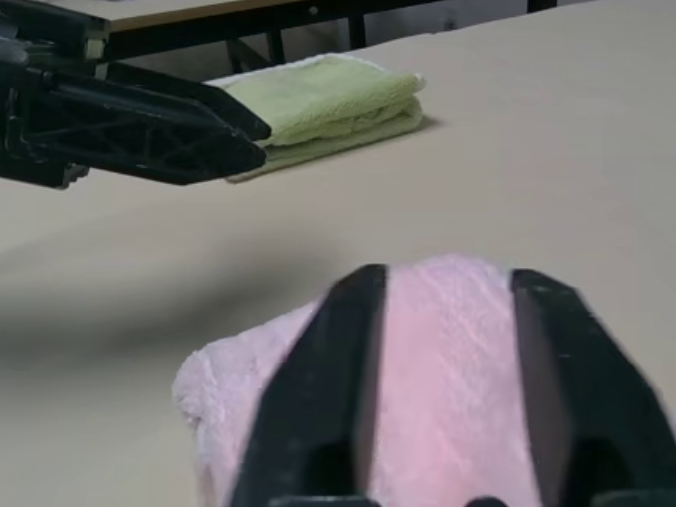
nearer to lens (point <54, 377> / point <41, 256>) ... point <54, 377>
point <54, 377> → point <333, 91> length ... 29.0 centimeters
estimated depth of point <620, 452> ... 7.5 centimeters
